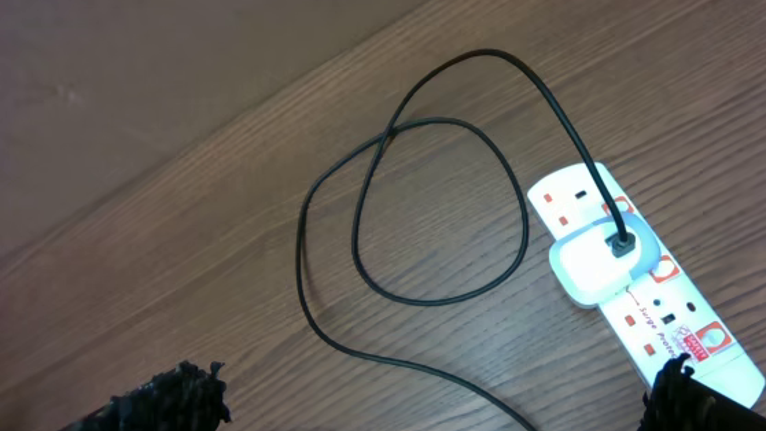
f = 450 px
Distance from the fingertips to the white plastic power strip located at (660,316): 26.3 cm.
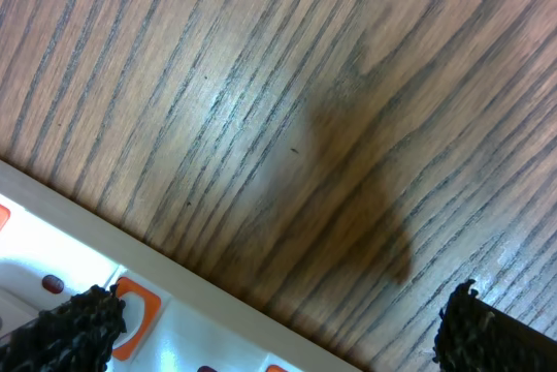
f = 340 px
Distance from the fingertips to the white plastic power strip located at (205,331): 2.8 cm.
